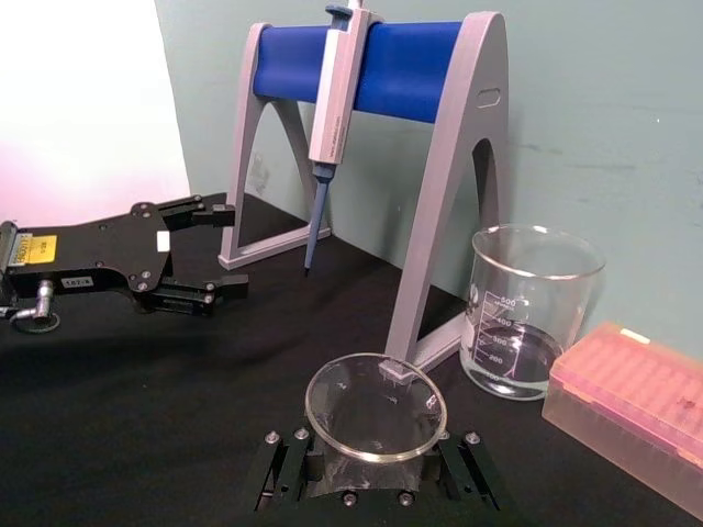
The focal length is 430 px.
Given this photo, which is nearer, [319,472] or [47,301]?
[319,472]

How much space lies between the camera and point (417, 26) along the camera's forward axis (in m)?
0.317

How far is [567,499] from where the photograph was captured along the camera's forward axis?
27.1 cm

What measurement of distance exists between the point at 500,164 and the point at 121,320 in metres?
0.392

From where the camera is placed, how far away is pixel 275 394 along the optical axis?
1.150 feet

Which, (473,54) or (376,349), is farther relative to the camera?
(376,349)

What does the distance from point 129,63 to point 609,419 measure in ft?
3.274

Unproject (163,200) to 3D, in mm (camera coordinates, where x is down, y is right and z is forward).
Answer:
(-150, -439, 1020)

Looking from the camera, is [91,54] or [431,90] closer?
[431,90]

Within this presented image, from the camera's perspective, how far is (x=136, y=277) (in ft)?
0.936

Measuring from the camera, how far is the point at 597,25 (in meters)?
0.305

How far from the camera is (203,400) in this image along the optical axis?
1.133 ft

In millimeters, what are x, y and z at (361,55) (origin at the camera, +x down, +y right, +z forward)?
(-167, 11, 344)

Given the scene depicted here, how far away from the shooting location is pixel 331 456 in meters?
0.134

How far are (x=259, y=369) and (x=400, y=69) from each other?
10.70 inches

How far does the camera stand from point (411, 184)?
493mm

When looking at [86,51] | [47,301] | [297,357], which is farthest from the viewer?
[86,51]

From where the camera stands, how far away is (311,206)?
2.012 feet

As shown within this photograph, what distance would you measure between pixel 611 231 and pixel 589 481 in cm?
18.7

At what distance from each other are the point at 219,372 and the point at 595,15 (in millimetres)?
401

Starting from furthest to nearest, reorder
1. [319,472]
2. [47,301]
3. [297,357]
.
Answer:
[297,357] → [47,301] → [319,472]

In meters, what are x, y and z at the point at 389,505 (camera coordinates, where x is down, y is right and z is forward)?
(0.057, 0.010, 0.102)

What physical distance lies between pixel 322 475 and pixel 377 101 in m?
0.289
